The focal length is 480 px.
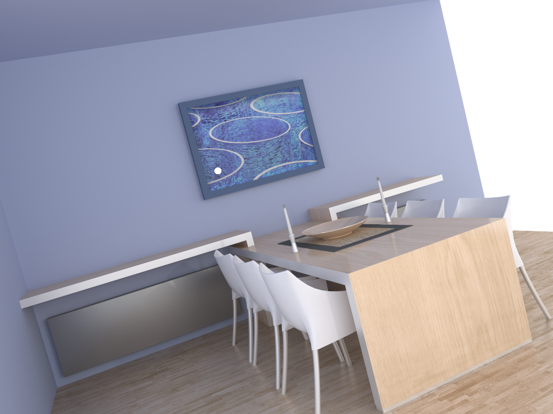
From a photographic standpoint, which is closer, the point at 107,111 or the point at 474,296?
the point at 474,296

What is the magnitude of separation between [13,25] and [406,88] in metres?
3.74

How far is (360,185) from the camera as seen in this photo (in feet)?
16.4

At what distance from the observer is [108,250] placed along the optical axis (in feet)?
13.6

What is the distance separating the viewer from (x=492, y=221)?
2.62 metres

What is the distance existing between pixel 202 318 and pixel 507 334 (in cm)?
259

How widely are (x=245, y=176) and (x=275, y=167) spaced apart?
0.31 m

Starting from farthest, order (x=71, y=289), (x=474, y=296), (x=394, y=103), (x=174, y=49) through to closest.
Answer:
(x=394, y=103) > (x=174, y=49) > (x=71, y=289) > (x=474, y=296)

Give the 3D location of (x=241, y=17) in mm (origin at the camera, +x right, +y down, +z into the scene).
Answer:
(-313, -1705, 4301)

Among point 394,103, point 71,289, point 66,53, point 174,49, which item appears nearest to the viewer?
point 71,289

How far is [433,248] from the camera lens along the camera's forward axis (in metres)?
2.46

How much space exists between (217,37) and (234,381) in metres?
3.06

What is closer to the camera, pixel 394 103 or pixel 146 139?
pixel 146 139

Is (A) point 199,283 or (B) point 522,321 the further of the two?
(A) point 199,283

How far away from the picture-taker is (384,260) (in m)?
2.36

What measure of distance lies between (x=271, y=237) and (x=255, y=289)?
128 centimetres

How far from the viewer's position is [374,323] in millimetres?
2336

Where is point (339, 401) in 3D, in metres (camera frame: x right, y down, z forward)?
(0.34, 1.05, 2.57)

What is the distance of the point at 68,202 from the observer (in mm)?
4030

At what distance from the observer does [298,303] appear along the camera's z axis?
2.40m

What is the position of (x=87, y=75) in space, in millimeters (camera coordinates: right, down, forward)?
(-1621, -1126, 4101)

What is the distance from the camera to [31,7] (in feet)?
10.1

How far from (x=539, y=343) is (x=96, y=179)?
3476 mm
